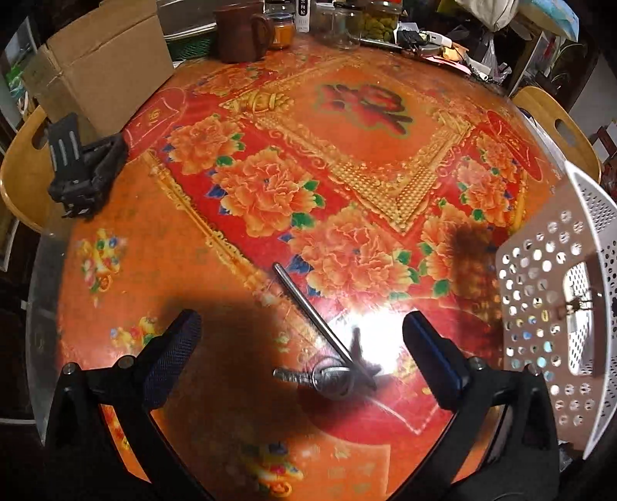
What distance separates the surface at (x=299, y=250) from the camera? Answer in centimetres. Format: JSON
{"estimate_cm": 19.2}
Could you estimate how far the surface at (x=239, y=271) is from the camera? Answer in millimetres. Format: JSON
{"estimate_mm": 184}
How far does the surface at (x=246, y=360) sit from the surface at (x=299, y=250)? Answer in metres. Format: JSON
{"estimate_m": 0.096}
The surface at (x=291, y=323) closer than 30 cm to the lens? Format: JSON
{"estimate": true}
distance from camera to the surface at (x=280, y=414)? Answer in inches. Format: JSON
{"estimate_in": 5.5}
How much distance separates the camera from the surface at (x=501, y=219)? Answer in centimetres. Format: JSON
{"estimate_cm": 20.9}
